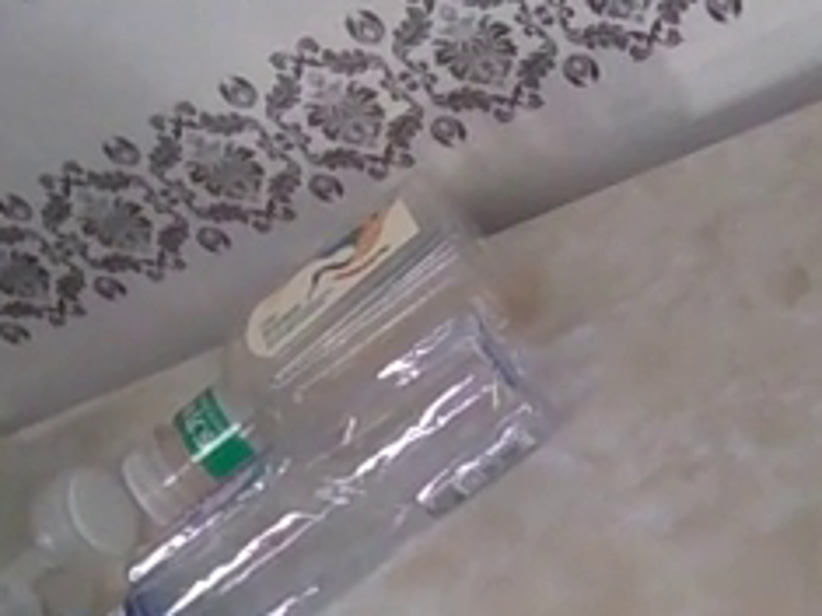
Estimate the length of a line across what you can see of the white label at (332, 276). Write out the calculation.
Real size ≈ 7.7 cm
Endpoints: (249, 347), (410, 212)
Apparent size = sqrt((410 - 249)^2 + (347 - 212)^2) = 210 px
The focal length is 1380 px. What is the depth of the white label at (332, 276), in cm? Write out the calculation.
Depth = focal length * real size / apparent size = 1380 * 7.7 / 210 = 50.6 cm
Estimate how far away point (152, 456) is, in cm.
51.9
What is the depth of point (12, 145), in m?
0.55
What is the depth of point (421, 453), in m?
0.47
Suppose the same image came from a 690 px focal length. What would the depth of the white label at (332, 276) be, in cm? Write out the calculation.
Depth = focal length * real size / apparent size = 690 * 7.7 / 210 = 25.3 cm
